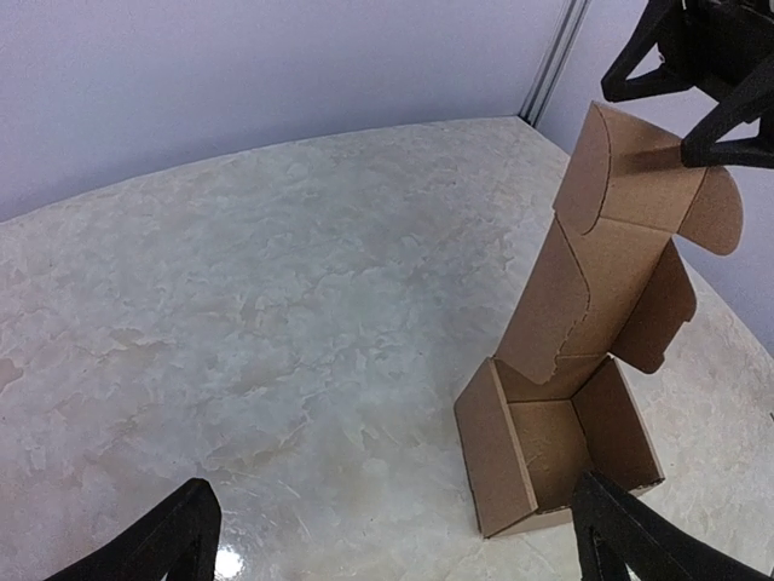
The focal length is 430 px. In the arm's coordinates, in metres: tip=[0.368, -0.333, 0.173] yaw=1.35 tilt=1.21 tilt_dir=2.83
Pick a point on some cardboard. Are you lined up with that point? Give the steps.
Cardboard: at (547, 412)
Spot straight below the gripper: (330, 566)
Error right in the picture ~ 0.161 m
Error up in the picture ~ 0.112 m
Picture right, in the arm's axes = (cos(yaw), sin(yaw)) = (cos(1.35), sin(1.35)) = (0.219, 0.976)
Picture up, in the arm's axes = (-sin(yaw), cos(yaw)) = (-0.976, 0.219)
Move = error right * picture right + error up * picture up = 0.161 * (0.219, 0.976) + 0.112 * (-0.976, 0.219) = (-0.074, 0.182) m
Target = tip + move = (0.368, -0.333) + (-0.074, 0.182) = (0.294, -0.151) m
Length of the move = sqrt((-0.074)**2 + 0.182**2) = 0.196 m
Lined up (within 0.02 m)? 0.196 >= 0.02, so no
